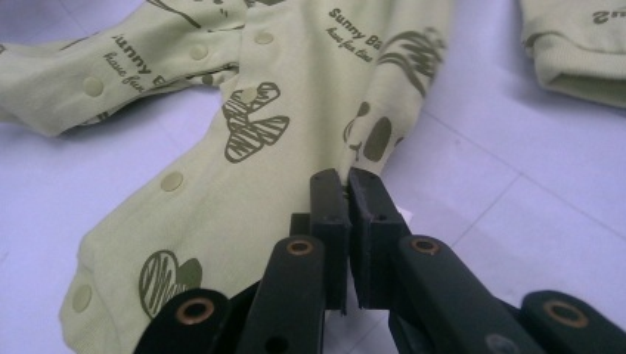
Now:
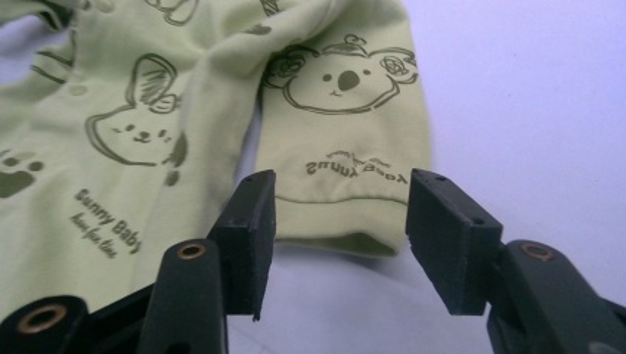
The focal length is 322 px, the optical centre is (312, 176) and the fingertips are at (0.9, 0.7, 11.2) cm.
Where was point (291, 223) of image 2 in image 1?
[578, 63]
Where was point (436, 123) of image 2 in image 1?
out of view
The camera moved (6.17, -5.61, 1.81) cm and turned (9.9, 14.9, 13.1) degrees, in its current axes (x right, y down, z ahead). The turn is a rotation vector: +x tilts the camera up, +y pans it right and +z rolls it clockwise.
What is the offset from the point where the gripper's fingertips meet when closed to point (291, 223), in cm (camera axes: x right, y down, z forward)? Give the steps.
Match in image 1: (578, 63)
Lens distortion: small
With the camera's turn undone = (578, 63) rotated by (-9.9, -14.9, -13.1) degrees = (432, 96)
Disparity in x = 432 − 291 = 141 px
Pixels from centre = 432 − 312 = 120 px
Depth = (focal length × move right − pixels from centre × move ahead) ÷ disparity = (322 × 6.17 − 120 × 1.81) ÷ 141 = (1986.74 − 217.2) ÷ 141 = 1769.54 ÷ 141 = 12.5 cm
Right of the camera = (x − centre x) × depth ÷ focal length = (291 − 312) × 12.5 ÷ 322 = -0.8 cm
Down from the camera = (y − centre y) × depth ÷ focal length = (223 − 176) × 12.5 ÷ 322 = 1.8 cm
Offset = (right, down, depth) − fingertips = (-0.8, 1.8, 12.5) − (0.9, 0.7, 11.2) = (-1.7, 1.1, 1.3) cm
Would the fingertips close on that exact spot? maybe
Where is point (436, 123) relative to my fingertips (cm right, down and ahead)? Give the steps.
Match in image 1: out of view, so can't triangulate
Depth by eye ≈ 17.5 cm
Right of the camera = (x − centre x) × depth ÷ focal length = (436 − 312) × 17.5 ÷ 322 = 6.7 cm
Down from the camera = (y − centre y) × depth ÷ focal length = (123 − 176) × 17.5 ÷ 322 = -2.9 cm
Offset = (right, down, depth) − fingertips = (6.7, -2.9, 17.5) − (0.9, 0.7, 11.2) = (5.8, -3.6, 6.3) cm
Would the fingertips close on that exact spot? no
